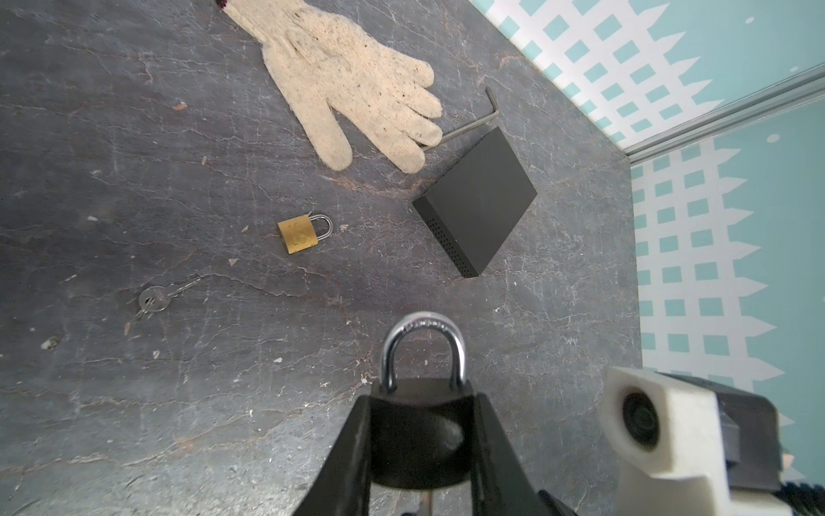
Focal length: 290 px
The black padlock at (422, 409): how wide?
My estimate is 3.0cm.

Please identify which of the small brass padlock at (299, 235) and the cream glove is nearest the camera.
I'd say the small brass padlock.

